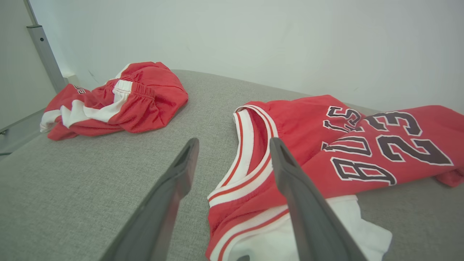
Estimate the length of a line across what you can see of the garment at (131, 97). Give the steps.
Physical size: about 21.6 cm
Opposite edges: (47, 107), (186, 92)
Apparent size = sqrt((186 - 47)^2 + (107 - 92)^2) = 140 px
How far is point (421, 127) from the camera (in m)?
0.237
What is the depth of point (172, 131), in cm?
25.3
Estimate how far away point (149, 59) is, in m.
0.663
